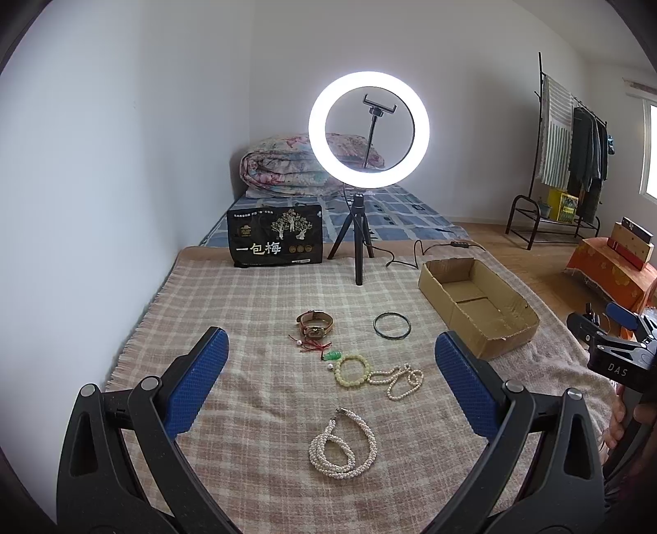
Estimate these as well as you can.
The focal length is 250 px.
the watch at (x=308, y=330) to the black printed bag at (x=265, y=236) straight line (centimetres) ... 28.1
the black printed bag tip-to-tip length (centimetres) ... 23.3
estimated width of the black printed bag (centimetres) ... 14.5
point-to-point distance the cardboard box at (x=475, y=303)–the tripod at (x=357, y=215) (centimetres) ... 34.0
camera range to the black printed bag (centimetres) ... 60.1
